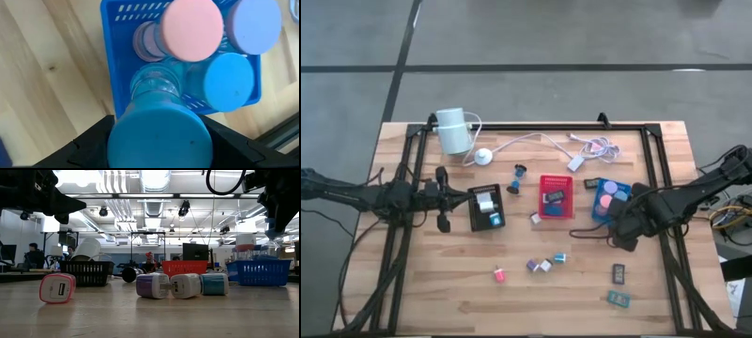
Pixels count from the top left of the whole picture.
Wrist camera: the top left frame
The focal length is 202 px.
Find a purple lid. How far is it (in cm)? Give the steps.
Position in the image: (254, 23)
Edges: (233, 45), (276, 2)
Apparent size = √((276 - 233)² + (45 - 2)²) = 61 px
Physical size ≈ 4.5 cm
Depth = focal length × physical size / apparent size = 202 × 4.5 / 61 = 14.9 cm
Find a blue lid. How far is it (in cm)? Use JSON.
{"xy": [228, 83], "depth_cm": 14.2}
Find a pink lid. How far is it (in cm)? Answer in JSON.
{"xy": [190, 26], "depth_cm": 13.0}
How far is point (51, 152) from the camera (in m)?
0.22
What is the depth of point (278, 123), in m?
0.29
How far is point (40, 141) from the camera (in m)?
0.21
